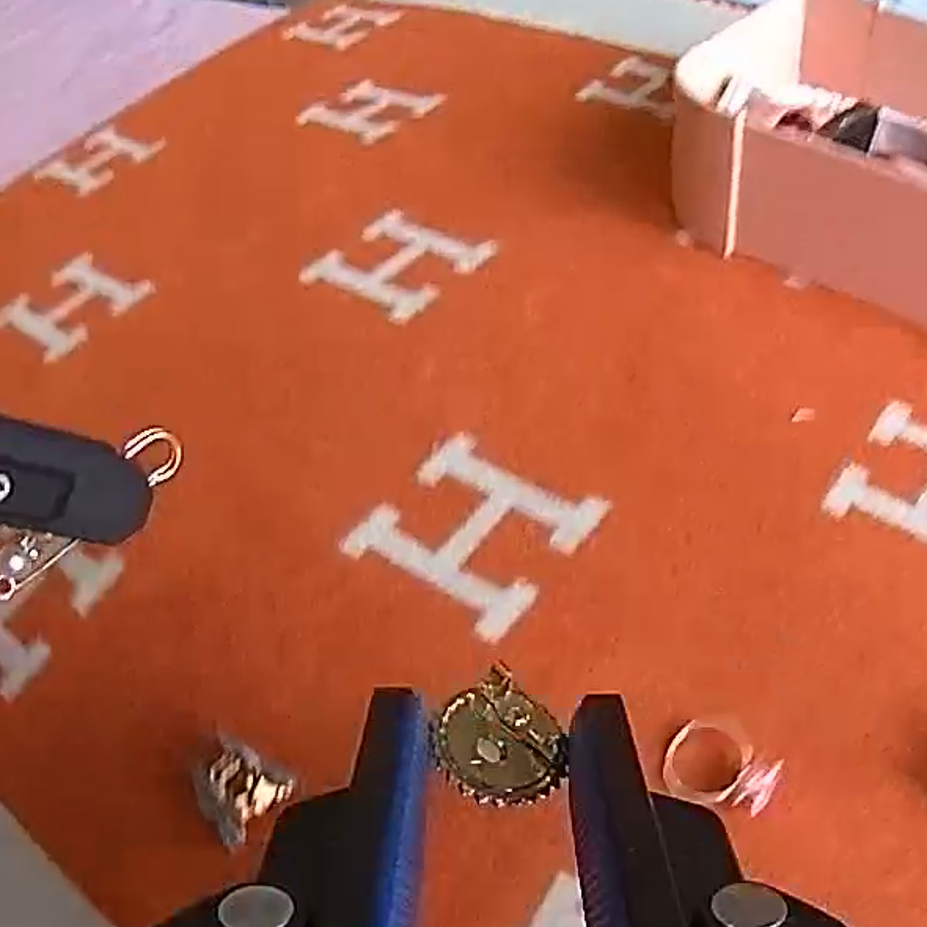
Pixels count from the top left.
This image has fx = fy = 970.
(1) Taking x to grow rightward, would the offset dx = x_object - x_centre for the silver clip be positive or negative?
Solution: negative
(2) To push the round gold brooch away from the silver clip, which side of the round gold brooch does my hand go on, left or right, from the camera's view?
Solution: left
